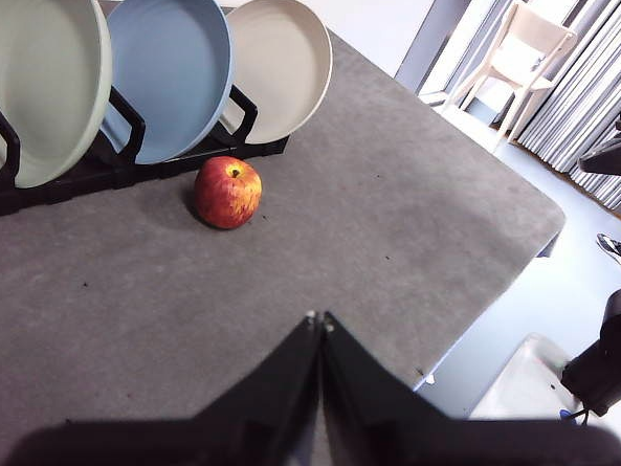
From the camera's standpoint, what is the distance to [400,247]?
24.80 inches

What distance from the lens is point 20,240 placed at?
0.425 metres

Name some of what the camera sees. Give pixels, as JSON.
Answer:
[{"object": "chair", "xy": [516, 49]}]

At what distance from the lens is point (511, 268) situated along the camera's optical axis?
27.52 inches

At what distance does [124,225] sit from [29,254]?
0.087 meters

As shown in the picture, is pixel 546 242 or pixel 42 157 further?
pixel 546 242

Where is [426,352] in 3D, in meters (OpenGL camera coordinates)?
(0.126, -0.129, -0.513)

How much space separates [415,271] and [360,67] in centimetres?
59.6

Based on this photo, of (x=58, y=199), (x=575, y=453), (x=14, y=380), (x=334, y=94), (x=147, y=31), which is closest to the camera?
(x=575, y=453)

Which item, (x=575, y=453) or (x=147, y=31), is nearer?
(x=575, y=453)

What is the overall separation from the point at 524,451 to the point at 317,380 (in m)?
0.073

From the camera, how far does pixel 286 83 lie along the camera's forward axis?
25.05 inches

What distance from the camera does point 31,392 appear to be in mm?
341

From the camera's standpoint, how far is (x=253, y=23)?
0.655m

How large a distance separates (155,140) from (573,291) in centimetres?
227.6

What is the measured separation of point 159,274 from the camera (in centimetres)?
45.0

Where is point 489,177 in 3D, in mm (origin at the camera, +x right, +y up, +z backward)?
(337, 105, -892)

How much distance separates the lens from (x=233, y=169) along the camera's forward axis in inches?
19.70
